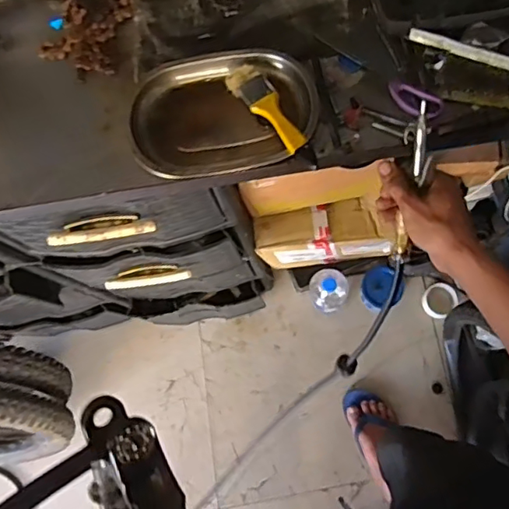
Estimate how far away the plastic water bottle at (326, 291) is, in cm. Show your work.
Opposite edges: (328, 268), (328, 313)
Physical size ≈ 10.9 cm
Size in the image = 313 - 268 = 45 px
Focal length ≈ 540 px
Distance from the camera = focal length · physical size / size in the image = 540 · 10.9 / 45 = 130.8 cm
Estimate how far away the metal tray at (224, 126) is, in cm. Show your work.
Opposite edges: (130, 128), (319, 99)
Physical size ≈ 22.7 cm
Size in the image = √((319 - 130)² + (128 - 99)²) = 191 px
Distance from the camera = focal length · physical size / size in the image = 540 · 22.7 / 191 = 64.2 cm
